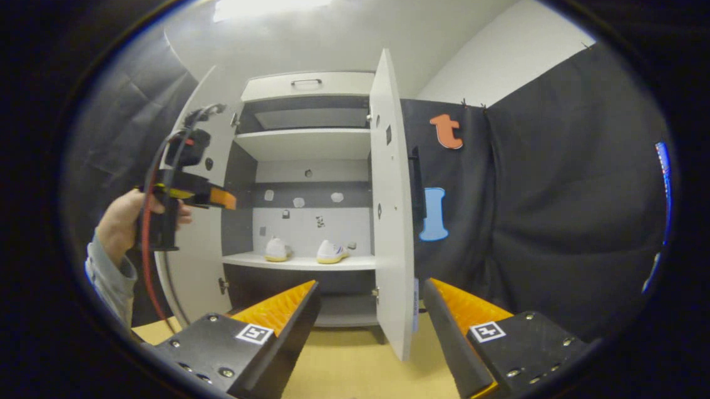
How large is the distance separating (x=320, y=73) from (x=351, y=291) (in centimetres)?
101.2

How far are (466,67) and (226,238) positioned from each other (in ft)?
6.88

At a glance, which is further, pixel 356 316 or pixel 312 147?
pixel 312 147

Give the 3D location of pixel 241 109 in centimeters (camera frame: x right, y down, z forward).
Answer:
(-41.6, -36.6, 57.4)

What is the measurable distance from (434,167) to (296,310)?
3.511 ft

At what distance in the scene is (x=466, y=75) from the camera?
119.7cm

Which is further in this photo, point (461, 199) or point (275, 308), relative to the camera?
point (461, 199)

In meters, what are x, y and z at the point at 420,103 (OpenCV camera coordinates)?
(0.409, -0.708, 1.112)

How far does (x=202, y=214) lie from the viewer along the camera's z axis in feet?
1.38

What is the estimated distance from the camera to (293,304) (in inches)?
4.27

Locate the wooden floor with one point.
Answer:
[352,365]

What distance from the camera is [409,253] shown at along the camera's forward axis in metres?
0.28

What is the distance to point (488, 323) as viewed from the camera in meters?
0.06

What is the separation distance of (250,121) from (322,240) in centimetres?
63.3

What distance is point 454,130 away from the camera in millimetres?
1055

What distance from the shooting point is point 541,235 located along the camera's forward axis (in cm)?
63.8

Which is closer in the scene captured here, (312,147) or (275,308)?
(275,308)

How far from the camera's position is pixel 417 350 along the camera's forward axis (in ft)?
1.30
